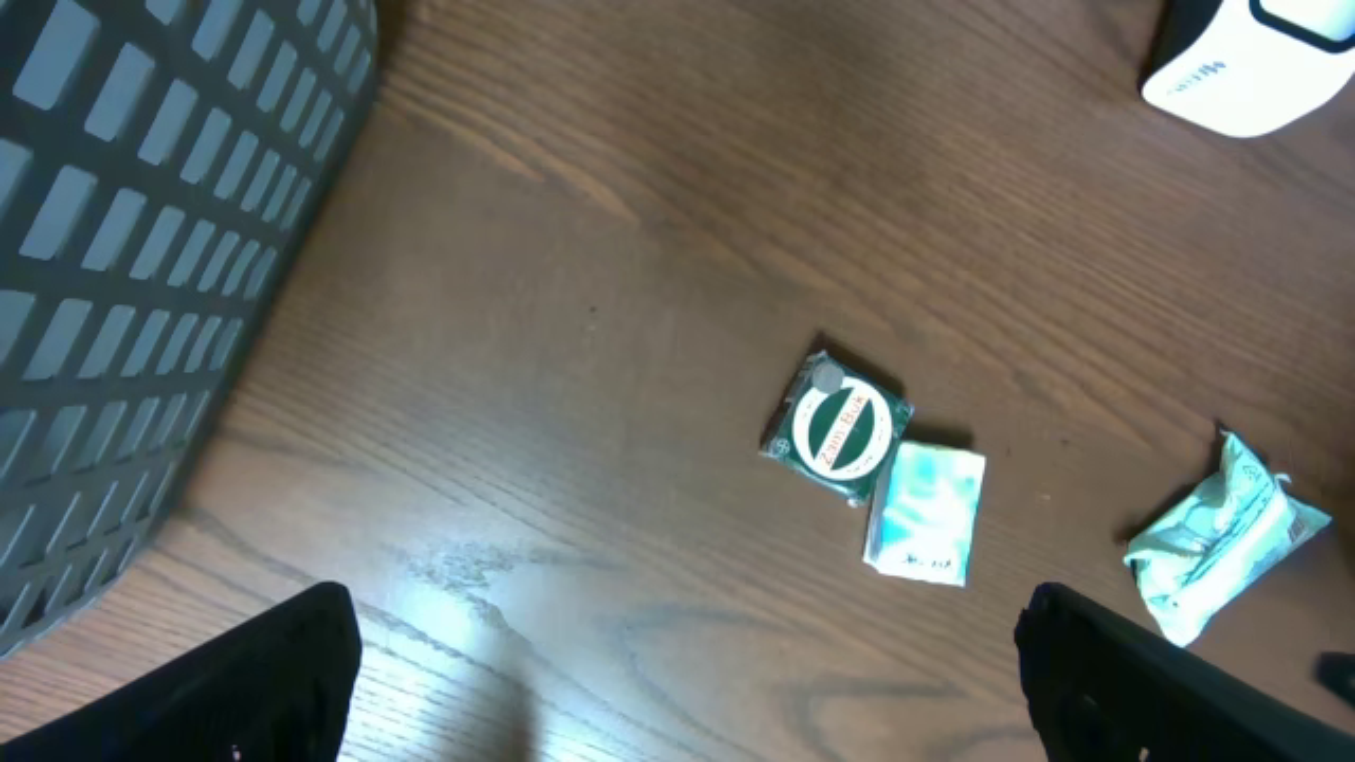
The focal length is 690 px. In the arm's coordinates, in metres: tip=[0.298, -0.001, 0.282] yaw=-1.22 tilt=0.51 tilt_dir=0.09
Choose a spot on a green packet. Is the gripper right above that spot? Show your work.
Green packet: pixel (835, 430)
Going straight down, the gripper lands at: (605, 461)
Error right in the image ≈ 0.123 m
Error up in the image ≈ 0.020 m
Image right, in the arm's axes = (cos(yaw), sin(yaw)) = (cos(-1.22), sin(-1.22)) = (0.344, -0.939)
Image up, in the arm's axes = (-sin(yaw), cos(yaw)) = (0.939, 0.344)
Move = error right × image right + error up × image up = 0.123 × (0.344, -0.939) + 0.020 × (0.939, 0.344) = (0.061, -0.109) m
Target = tip + move = (0.298, -0.001) + (0.061, -0.109) = (0.359, -0.110) m
Length of the move = √(0.061² + (-0.109)²) = 0.125 m
Lined up (within 0.02 m)? 0.125 ≥ 0.02, so no
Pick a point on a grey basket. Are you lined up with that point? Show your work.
Grey basket: pixel (185, 104)
Going straight down, the gripper lands at: (605, 461)
Error right in the image ≈ -0.139 m
Error up in the image ≈ 0.123 m
Image right, in the arm's axes = (cos(yaw), sin(yaw)) = (cos(-1.22), sin(-1.22)) = (0.344, -0.939)
Image up, in the arm's axes = (-sin(yaw), cos(yaw)) = (0.939, 0.344)
Move = error right × image right + error up × image up = -0.139 × (0.344, -0.939) + 0.123 × (0.939, 0.344) = (0.068, 0.173) m
Target = tip + move = (0.298, -0.001) + (0.068, 0.173) = (0.366, 0.172) m
Length of the move = √(0.068² + 0.173²) = 0.186 m
Lined up (within 0.02 m)? 0.186 ≥ 0.02, so no
